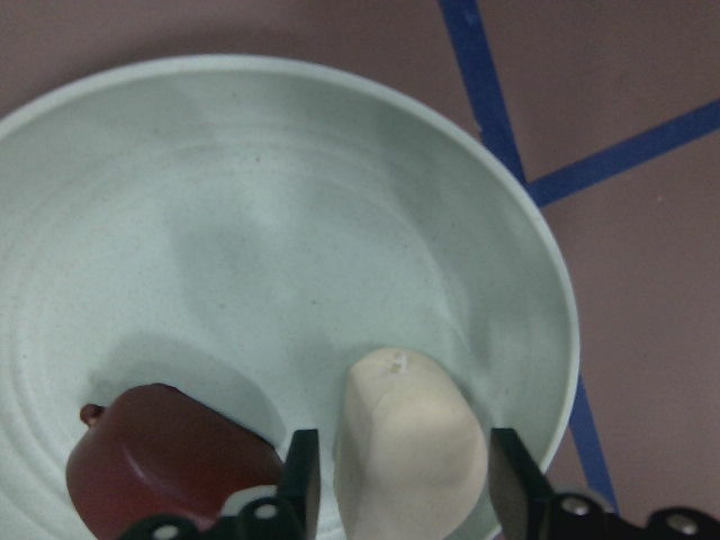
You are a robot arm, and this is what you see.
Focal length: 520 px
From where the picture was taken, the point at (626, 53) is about 15.5 cm away.
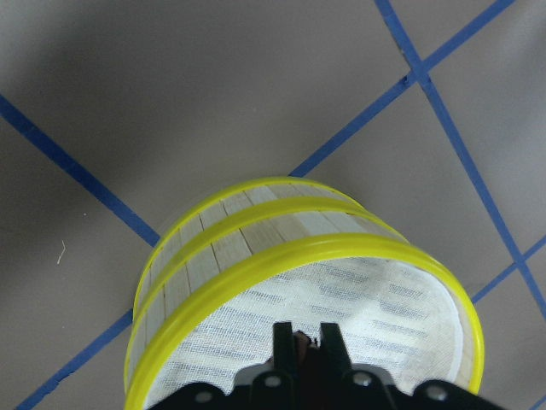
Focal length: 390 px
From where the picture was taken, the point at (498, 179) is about 37.1 cm away.
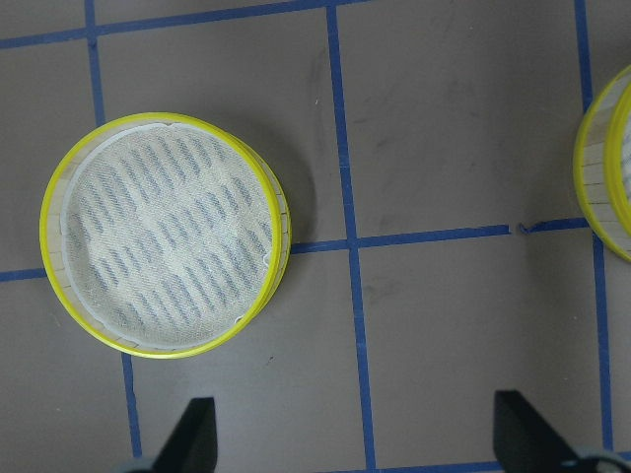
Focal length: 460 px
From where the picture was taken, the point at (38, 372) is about 48.0 cm away.
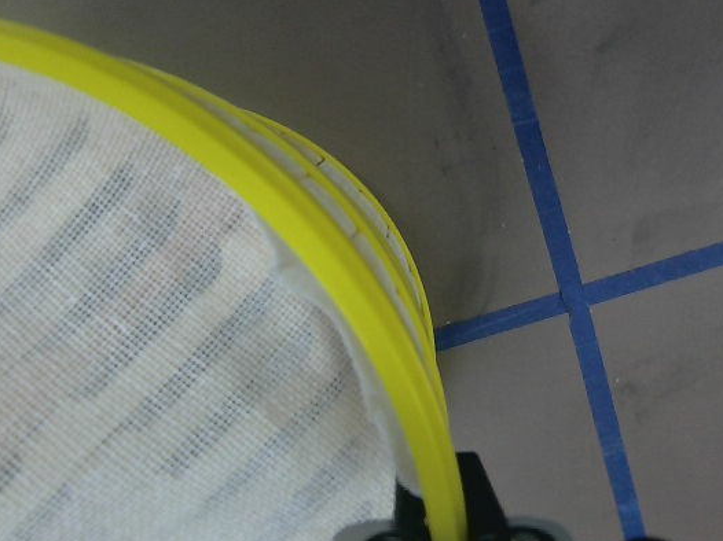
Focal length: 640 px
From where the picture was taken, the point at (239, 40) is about 24.7 cm away.
